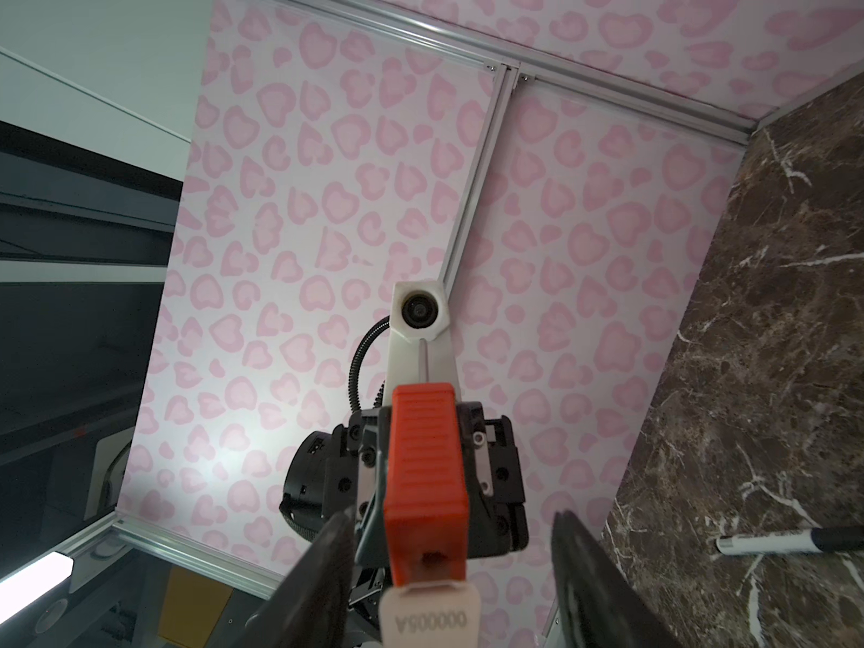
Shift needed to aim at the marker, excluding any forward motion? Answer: Along its own axes, the gripper should go toward the marker by 29.5 cm right and 16.8 cm down.
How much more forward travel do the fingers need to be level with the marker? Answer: The approach depth from the fingertips to the marker is about 11.1 cm.
